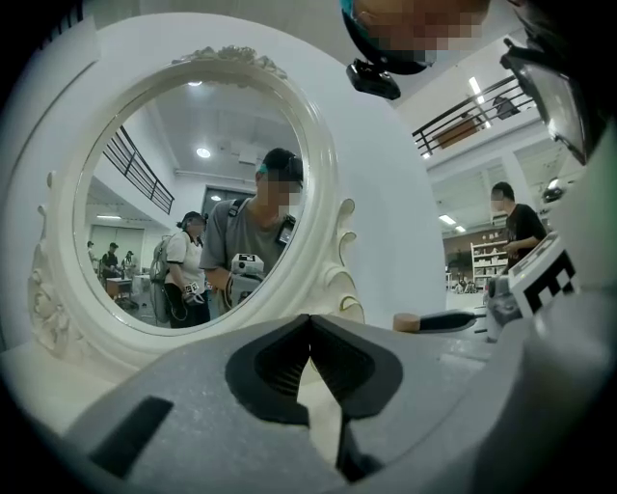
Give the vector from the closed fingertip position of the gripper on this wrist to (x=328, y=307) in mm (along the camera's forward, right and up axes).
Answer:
(109, 22, -46)

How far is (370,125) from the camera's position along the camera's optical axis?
1.367 ft

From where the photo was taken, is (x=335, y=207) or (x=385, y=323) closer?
(x=335, y=207)

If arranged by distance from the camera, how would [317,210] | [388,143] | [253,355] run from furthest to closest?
[388,143] → [317,210] → [253,355]

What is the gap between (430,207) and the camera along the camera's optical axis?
1.921ft

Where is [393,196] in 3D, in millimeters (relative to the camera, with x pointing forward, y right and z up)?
(398, 258, 148)

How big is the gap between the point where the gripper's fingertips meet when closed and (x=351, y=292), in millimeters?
146

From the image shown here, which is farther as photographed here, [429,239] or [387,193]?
[429,239]

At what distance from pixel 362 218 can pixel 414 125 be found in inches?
203.42

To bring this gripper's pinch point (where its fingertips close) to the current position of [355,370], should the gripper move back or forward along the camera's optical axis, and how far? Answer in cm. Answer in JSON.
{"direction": "back", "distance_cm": 5.1}

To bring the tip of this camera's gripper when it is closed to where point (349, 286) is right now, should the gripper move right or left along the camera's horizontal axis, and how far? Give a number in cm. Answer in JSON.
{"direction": "right", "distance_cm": 6.0}

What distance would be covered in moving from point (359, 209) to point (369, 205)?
0.043 meters

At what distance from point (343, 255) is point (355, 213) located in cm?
11.4

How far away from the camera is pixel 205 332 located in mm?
143

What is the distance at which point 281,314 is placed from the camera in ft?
0.568

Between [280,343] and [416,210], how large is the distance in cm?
62.1

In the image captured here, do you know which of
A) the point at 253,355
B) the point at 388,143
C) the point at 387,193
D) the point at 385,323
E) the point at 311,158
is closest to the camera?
the point at 253,355

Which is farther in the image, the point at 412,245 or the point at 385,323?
the point at 412,245

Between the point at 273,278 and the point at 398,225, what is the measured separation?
0.384 metres

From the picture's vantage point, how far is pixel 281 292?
176mm

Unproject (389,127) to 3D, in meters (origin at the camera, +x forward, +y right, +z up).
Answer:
(0.519, 0.375, 0.546)

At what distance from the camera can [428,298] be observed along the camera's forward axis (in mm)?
456

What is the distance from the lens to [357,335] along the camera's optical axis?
7.3 centimetres

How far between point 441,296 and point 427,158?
3114 millimetres

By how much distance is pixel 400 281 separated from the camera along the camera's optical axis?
14.30 inches

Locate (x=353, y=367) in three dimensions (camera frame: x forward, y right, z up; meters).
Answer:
(0.061, 0.023, -0.064)

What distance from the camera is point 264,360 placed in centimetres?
5.8
